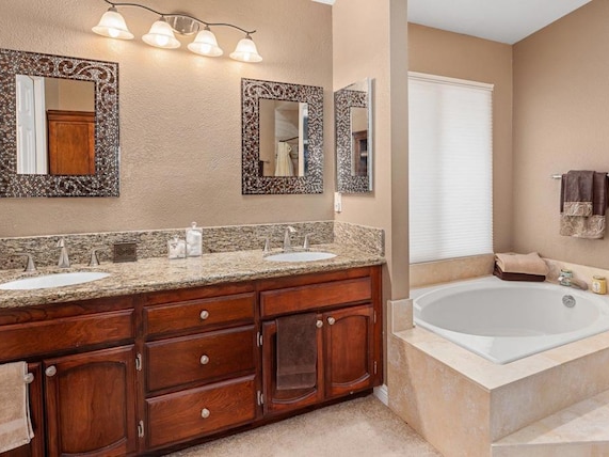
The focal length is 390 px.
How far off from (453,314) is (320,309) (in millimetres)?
1335

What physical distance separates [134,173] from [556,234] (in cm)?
318

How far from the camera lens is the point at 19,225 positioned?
6.77 ft

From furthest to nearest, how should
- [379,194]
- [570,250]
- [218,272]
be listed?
[570,250] > [379,194] > [218,272]

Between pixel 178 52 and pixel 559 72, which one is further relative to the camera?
pixel 559 72

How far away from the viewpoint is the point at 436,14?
291 cm

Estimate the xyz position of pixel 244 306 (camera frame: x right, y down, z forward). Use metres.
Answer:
(-0.29, 0.38, 1.92)

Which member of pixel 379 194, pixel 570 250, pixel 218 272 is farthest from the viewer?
pixel 570 250

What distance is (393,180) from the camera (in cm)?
222

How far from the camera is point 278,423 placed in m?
2.13

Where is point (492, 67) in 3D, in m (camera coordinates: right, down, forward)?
(1.63, -1.39, 3.37)

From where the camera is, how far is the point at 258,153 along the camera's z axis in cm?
257

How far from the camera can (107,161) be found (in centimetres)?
220

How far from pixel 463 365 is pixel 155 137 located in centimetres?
205

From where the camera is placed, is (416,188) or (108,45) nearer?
(108,45)

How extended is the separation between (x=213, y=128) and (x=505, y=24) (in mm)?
2467

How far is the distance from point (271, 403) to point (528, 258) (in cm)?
242

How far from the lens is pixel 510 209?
353cm

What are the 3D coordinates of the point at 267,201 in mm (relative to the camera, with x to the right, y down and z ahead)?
(-248, -182, 2632)

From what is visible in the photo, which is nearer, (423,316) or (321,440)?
(321,440)

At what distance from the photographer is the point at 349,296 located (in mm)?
2188

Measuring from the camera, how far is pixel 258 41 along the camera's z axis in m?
2.55

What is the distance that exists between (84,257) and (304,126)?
156 cm
